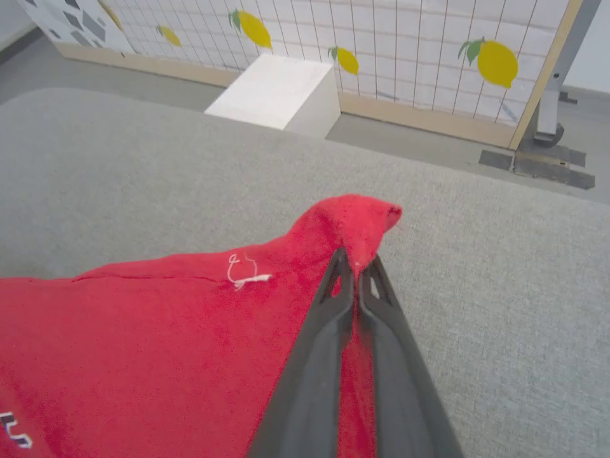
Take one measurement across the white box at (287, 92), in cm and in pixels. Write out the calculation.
True span: about 27.5 cm
Opposite edges: (234, 81), (339, 104)
Span in pixels = sqrt((339 - 234)^2 + (104 - 81)^2) = 107 px
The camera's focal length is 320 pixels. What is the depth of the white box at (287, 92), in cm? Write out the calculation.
Distance = focal length * true span / span in pixels = 320 * 27.5 / 107 = 82.2 cm
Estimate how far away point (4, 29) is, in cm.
133.8
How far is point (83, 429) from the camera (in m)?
0.171
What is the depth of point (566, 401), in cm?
17.7
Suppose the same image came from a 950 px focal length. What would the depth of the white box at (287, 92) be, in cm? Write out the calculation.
Distance = focal length * true span / span in pixels = 950 * 27.5 / 107 = 244.2 cm
